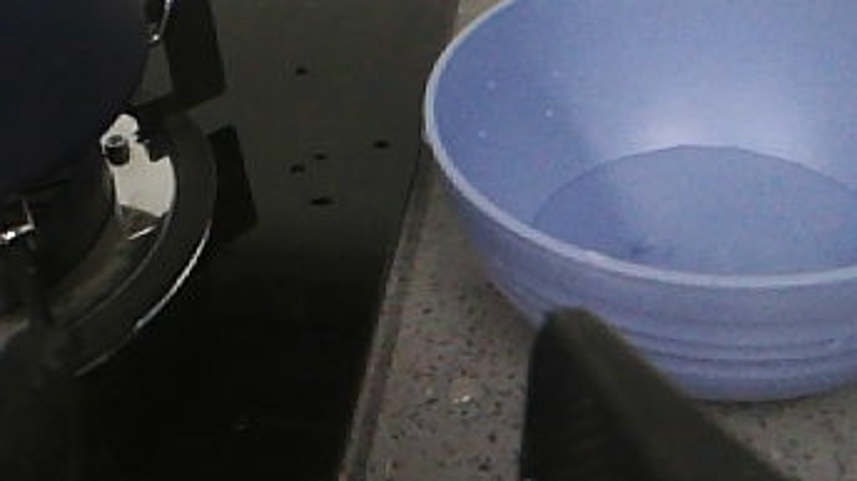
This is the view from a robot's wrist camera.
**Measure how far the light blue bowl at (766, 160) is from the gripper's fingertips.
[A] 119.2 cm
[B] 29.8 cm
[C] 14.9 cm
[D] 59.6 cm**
B

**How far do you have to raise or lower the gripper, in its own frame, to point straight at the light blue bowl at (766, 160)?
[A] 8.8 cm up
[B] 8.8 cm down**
B

